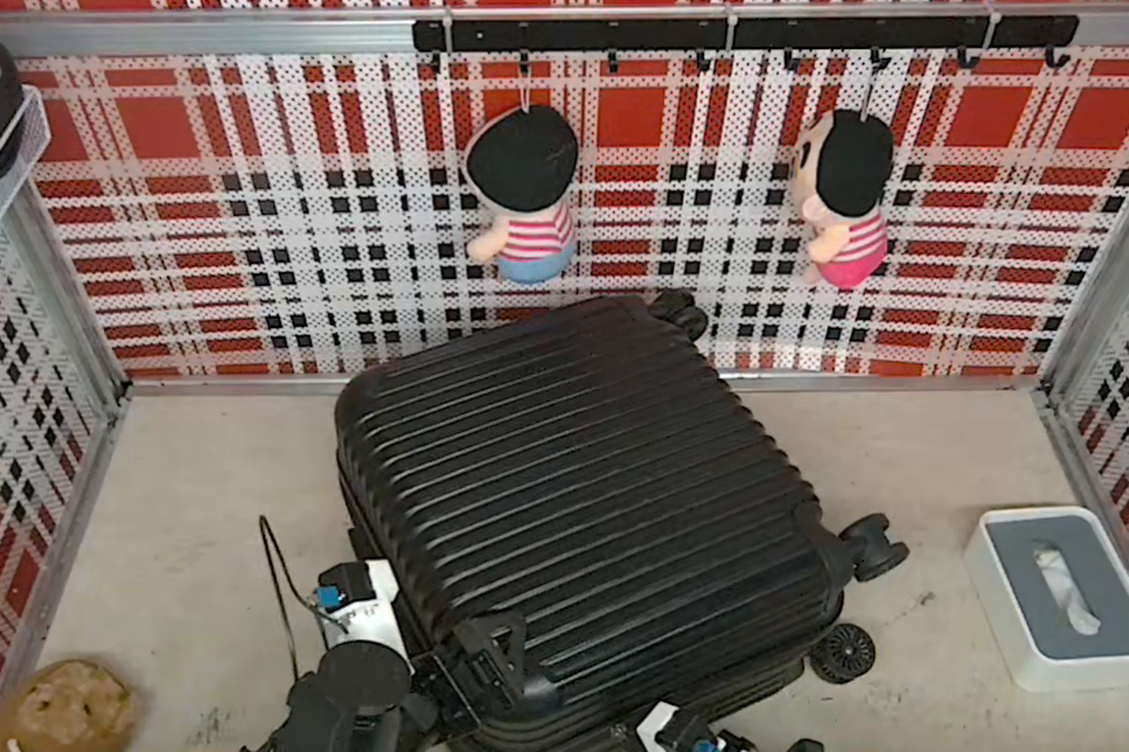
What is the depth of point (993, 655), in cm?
99.7
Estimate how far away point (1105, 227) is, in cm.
111.3
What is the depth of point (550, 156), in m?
0.943
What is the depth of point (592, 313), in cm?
100.4
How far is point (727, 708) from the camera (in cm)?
90.1
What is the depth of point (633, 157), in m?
1.061
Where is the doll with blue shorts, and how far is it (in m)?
(518, 159), 0.939 m
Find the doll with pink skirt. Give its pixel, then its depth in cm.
(846, 163), 97.6 cm
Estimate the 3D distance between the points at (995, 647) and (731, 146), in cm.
57.8
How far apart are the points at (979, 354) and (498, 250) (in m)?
0.644
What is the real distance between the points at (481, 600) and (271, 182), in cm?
55.7
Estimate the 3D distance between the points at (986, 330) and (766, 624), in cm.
63.2
